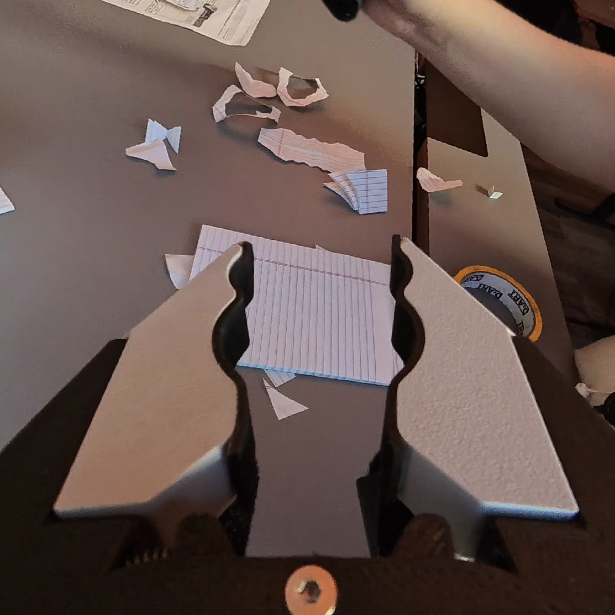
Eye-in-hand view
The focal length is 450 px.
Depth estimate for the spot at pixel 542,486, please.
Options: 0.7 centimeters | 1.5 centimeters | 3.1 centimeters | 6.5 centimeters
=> 6.5 centimeters
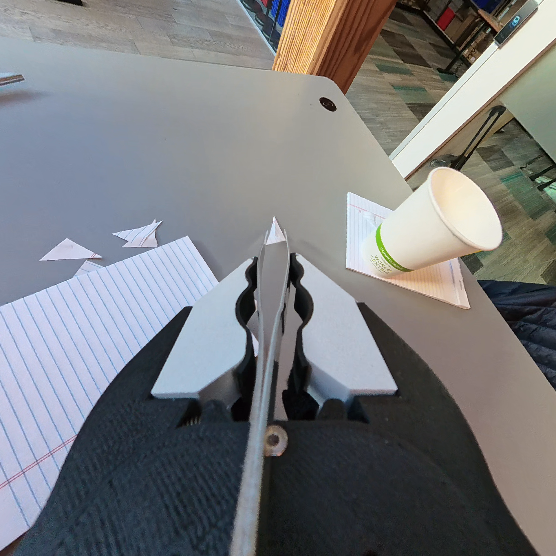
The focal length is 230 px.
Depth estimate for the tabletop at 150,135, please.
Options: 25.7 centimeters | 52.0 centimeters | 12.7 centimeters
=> 25.7 centimeters
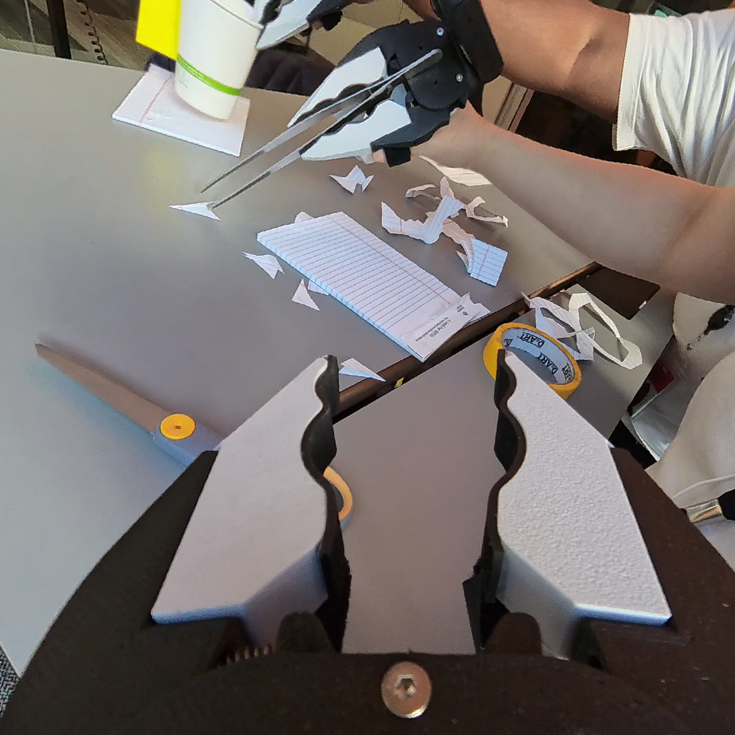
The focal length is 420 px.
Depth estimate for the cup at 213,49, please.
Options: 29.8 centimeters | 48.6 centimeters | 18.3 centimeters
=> 48.6 centimeters
